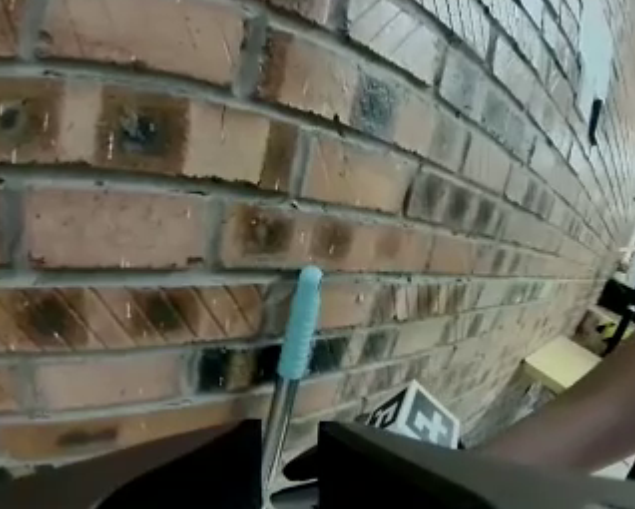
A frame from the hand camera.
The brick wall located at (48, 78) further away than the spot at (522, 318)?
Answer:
Nope
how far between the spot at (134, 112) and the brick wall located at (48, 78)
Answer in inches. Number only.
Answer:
2.0
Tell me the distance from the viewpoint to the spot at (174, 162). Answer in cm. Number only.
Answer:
16.7
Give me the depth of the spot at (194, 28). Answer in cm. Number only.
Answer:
14.5
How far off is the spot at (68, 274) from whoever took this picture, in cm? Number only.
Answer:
15.1
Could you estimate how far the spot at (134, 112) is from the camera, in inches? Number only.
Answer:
5.7
